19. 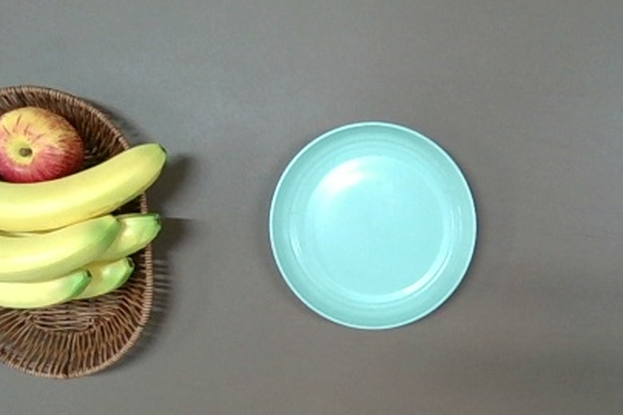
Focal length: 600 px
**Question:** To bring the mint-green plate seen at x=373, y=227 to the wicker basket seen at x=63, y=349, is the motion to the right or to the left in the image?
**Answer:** left

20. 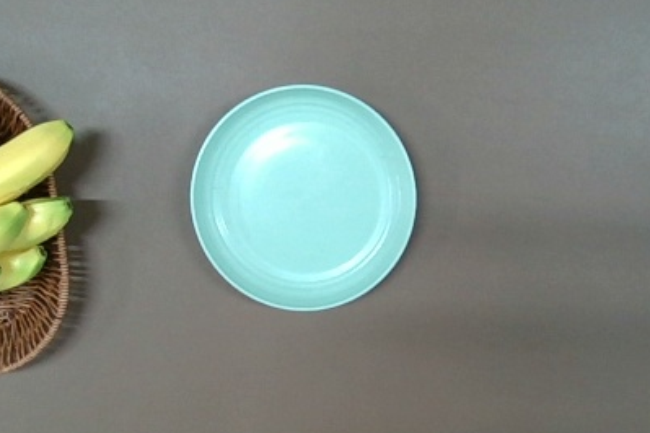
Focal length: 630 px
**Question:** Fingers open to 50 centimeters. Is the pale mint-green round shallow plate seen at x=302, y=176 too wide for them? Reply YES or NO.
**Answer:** NO

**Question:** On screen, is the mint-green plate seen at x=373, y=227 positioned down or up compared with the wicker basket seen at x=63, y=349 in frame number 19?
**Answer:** up

